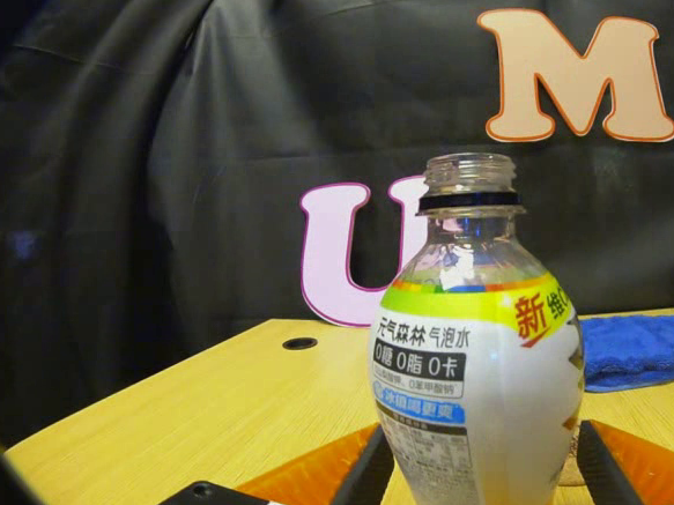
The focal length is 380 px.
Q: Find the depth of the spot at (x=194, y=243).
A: 73.4 centimeters.
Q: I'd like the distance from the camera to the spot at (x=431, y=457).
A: 8.4 centimeters.
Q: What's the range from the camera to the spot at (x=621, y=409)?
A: Roughly 23.0 centimeters.
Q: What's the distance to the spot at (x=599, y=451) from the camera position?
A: 8.8 centimeters, roughly.
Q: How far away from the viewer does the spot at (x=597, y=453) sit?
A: The spot at (x=597, y=453) sits about 8.9 centimeters away.
